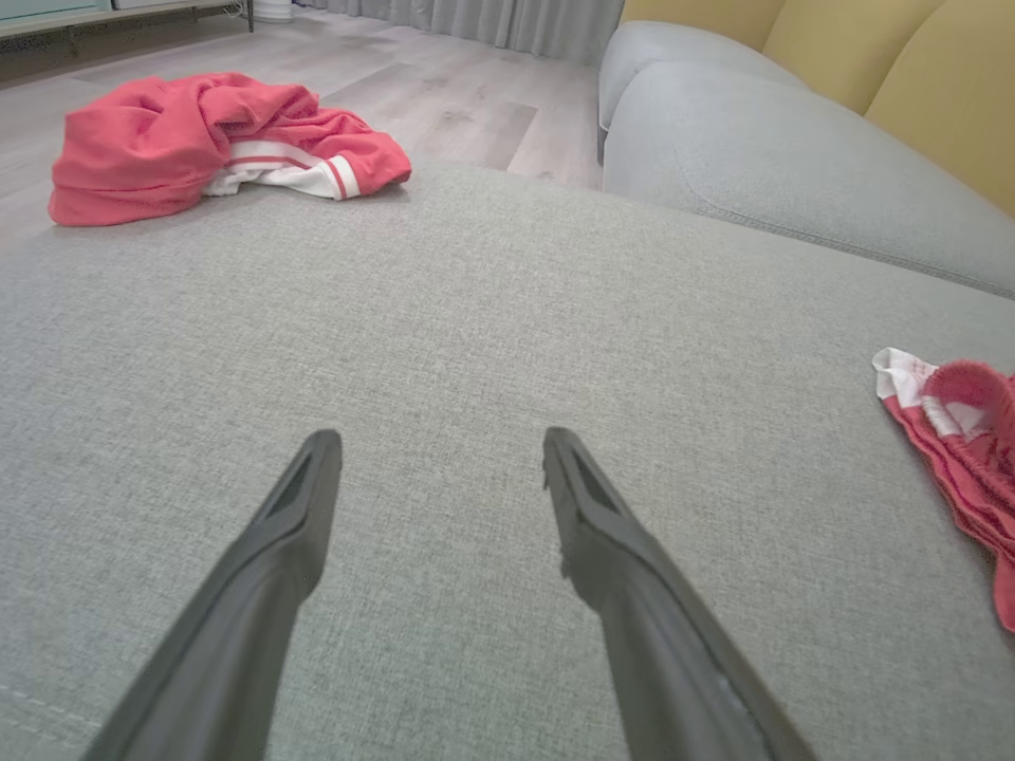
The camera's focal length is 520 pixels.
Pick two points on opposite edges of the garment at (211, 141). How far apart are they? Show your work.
Actual size ≈ 19.5 cm
Opposite edges: (58, 158), (366, 125)
Size in pixels = √((366 - 58)² + (158 - 125)²) = 310 px
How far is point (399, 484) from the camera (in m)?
0.188
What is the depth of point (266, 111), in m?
0.327
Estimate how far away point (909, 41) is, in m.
1.186
